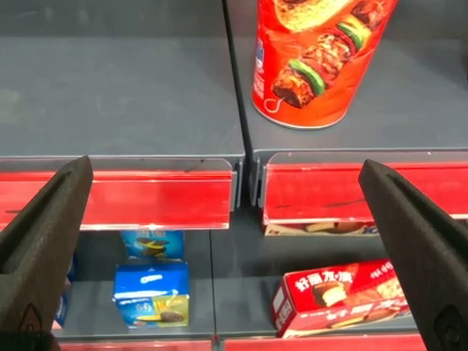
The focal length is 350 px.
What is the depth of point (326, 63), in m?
0.191
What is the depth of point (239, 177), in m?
0.214
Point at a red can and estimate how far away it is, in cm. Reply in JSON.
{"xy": [320, 25], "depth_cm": 17.7}
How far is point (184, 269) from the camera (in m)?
0.456
